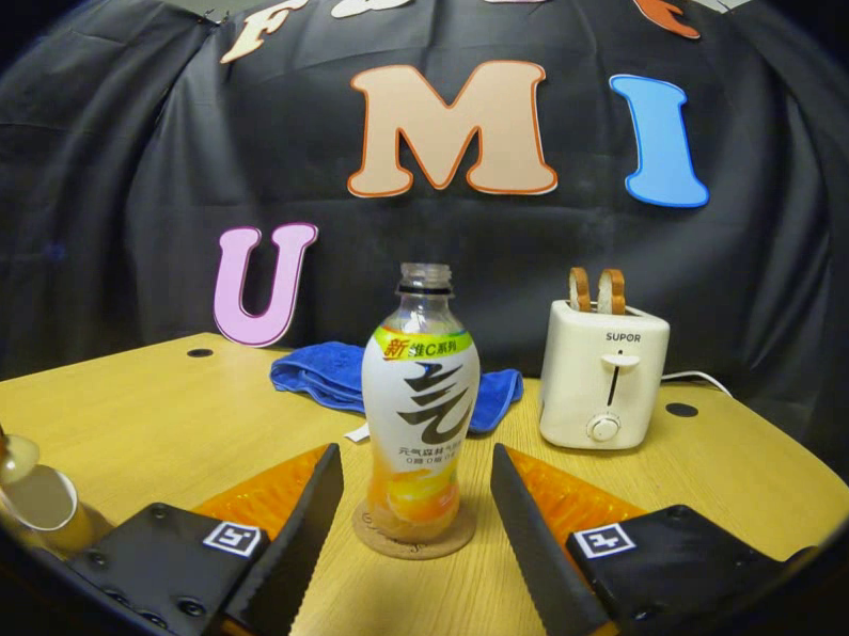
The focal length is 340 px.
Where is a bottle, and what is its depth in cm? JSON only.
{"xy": [422, 369], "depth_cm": 14.9}
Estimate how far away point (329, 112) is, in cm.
60.0
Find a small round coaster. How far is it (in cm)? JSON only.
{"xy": [412, 551], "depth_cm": 18.5}
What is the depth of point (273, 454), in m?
0.304
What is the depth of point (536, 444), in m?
0.358
